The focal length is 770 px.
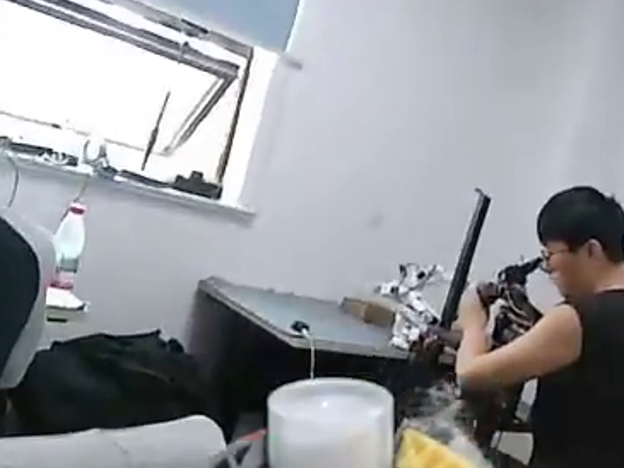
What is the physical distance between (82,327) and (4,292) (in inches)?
88.25

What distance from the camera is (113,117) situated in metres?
3.063

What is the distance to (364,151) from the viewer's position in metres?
3.507

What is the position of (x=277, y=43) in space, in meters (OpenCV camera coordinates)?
(-0.136, -0.769, 3.210)

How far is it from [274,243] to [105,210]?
2.382 ft

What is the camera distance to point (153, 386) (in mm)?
2375

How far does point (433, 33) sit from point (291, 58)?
74.0cm

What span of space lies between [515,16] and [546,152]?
26.27 inches

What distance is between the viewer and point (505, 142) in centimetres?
385.1

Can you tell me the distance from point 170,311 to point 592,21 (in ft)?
7.803

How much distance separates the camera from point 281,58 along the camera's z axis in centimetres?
323.3

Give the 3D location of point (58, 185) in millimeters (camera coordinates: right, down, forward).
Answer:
(-943, -178, 2960)

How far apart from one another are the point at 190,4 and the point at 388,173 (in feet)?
3.757

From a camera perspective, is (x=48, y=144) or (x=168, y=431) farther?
(x=48, y=144)

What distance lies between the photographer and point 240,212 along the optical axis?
3273 millimetres

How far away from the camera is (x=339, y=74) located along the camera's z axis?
3385 millimetres

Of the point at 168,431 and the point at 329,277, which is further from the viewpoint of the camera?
the point at 329,277

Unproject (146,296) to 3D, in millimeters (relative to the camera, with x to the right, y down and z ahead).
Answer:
(-668, 253, 3136)

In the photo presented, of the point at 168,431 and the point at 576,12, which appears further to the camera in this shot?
the point at 576,12

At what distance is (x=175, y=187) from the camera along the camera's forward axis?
10.421 feet

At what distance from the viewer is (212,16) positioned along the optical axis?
3075 mm
